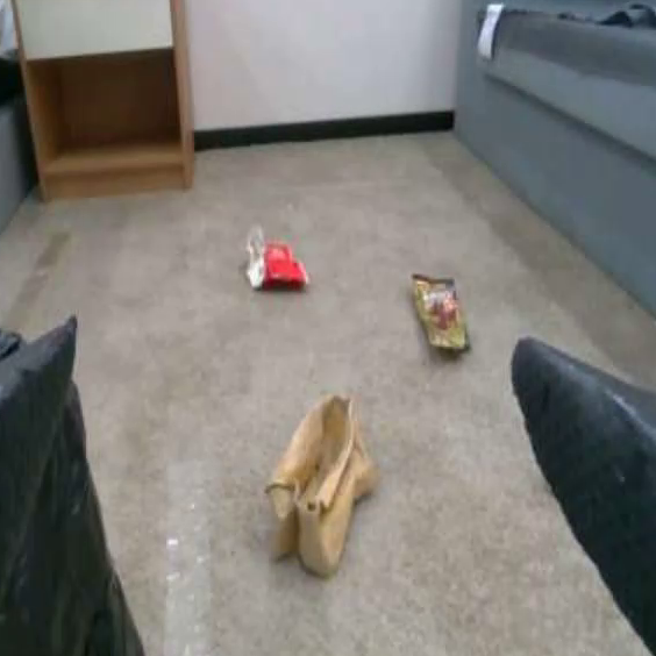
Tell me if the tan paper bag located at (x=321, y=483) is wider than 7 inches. no
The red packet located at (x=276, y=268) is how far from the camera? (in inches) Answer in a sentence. The estimated depth of the red packet located at (x=276, y=268) from the camera is 41.9 inches.
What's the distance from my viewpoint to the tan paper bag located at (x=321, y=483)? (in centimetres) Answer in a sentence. The z-distance from the camera to the tan paper bag located at (x=321, y=483) is 63.3 centimetres.
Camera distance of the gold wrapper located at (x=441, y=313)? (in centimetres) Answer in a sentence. Seen from the camera, the gold wrapper located at (x=441, y=313) lies at a depth of 95.5 centimetres.
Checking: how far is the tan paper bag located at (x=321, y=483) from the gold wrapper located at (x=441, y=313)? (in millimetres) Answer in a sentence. The segment joining the tan paper bag located at (x=321, y=483) and the gold wrapper located at (x=441, y=313) has a length of 435 millimetres.
